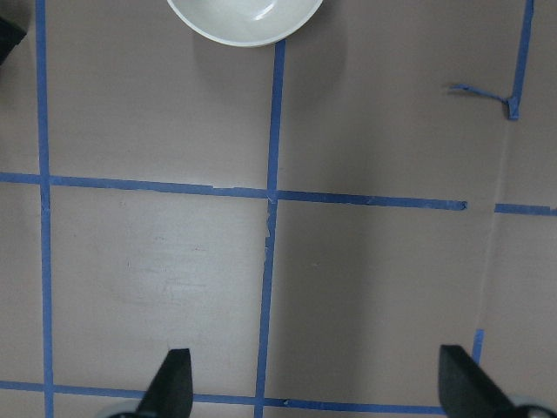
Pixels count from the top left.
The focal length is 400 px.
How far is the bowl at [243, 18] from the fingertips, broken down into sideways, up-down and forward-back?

5.1 cm to the left, 21.6 cm up, 25.6 cm forward

